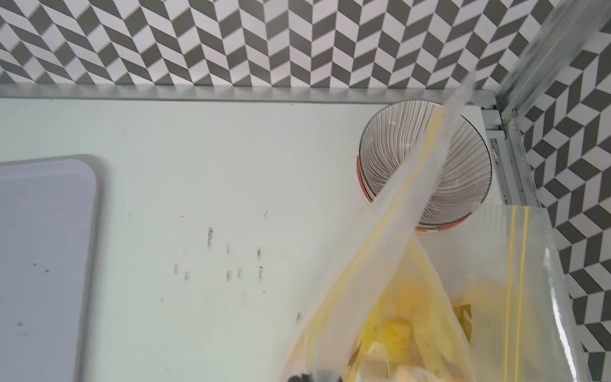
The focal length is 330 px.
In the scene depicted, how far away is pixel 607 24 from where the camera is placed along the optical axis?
0.326 meters

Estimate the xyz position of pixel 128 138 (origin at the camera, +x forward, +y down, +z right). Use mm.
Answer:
(373, -56, -204)

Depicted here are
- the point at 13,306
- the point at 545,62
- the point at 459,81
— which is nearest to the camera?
the point at 13,306

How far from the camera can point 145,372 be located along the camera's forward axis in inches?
10.78

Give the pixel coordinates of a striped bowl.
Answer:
[388, 146]

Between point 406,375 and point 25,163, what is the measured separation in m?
0.430

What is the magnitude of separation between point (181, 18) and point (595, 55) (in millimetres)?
408

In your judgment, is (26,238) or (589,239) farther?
(589,239)

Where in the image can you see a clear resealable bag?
[377, 255]

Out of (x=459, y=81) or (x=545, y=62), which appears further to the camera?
(x=459, y=81)

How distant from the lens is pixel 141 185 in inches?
13.72

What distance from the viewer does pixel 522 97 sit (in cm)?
42.1

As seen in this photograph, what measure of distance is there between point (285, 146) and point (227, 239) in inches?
4.77

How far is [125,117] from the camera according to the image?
1.268 ft

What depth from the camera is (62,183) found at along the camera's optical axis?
1.120 ft

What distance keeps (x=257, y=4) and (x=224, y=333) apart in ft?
0.977

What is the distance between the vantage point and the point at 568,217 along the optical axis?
0.376 meters

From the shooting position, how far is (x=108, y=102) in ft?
1.297

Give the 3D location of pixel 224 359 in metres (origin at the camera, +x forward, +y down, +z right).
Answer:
(0.283, 0.138, -0.071)
